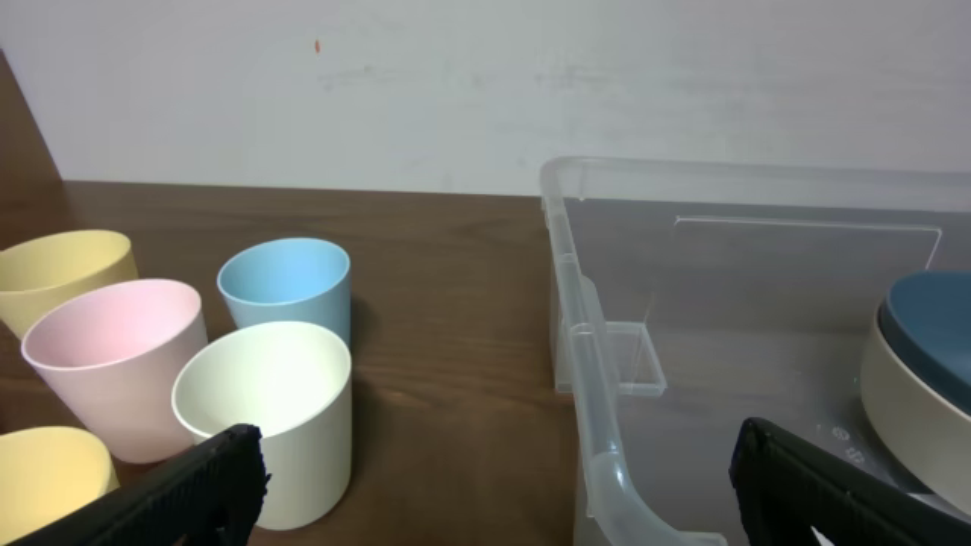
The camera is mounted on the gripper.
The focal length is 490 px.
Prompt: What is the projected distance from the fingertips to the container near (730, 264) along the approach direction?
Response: 25.3 centimeters.

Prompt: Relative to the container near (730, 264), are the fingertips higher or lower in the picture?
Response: In the picture, the fingertips appear lower than the container near (730, 264).

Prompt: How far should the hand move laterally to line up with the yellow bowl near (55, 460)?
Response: About 17.7 centimeters left.

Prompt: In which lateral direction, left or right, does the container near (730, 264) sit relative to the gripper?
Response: Hmm, right.

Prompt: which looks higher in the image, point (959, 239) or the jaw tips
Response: In the image, point (959, 239) appears higher than the jaw tips.

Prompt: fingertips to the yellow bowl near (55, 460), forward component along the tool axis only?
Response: 7.5 centimeters along the approach axis.

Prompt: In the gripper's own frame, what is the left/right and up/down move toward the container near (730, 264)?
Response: Shift 17.6 centimeters right and 7.9 centimeters down.

